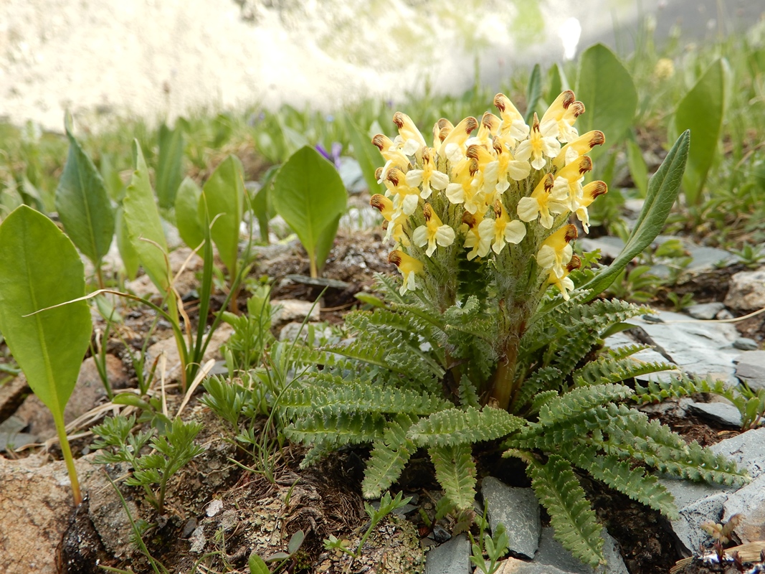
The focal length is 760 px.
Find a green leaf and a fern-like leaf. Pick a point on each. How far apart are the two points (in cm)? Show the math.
Green leaf: pixel (648, 215), depth ≈ 25.0 cm
Fern-like leaf: pixel (463, 426), depth ≈ 24.4 cm
Offset in the image plane ≈ 9.2 cm
Depth offset = 25.0 − 24.4 = 0.6 cm
Total distance = √(offset in the image plane² + depth offset²) = √(9.2² + 0.6²) = 9.2 cm
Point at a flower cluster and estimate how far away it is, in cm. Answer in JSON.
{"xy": [490, 189], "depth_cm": 23.8}
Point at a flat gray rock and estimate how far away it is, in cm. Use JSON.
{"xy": [692, 344], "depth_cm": 33.6}
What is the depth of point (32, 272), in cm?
26.4
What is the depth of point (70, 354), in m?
0.280
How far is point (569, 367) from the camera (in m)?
0.282
